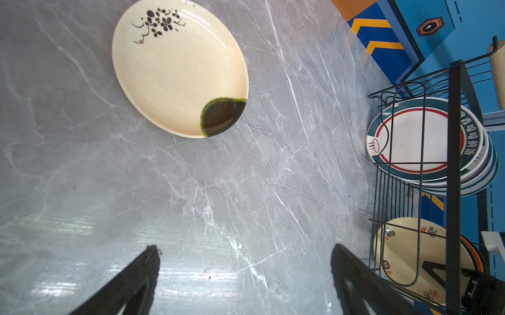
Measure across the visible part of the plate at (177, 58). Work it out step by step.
Actual span ≈ 15.1 cm
Opposite edges: (114, 68), (246, 68)
Span in the image = 246 - 114 = 132 px
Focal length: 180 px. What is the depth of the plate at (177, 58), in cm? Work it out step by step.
Distance from the camera = focal length × actual span / span in the image = 180 × 15.1 / 132 = 20.6 cm
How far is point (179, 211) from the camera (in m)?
0.208
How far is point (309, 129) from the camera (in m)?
0.335
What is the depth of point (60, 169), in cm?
15.7
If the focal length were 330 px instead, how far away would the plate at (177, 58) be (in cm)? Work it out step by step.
Distance from the camera = focal length × actual span / span in the image = 330 × 15.1 / 132 = 37.8 cm
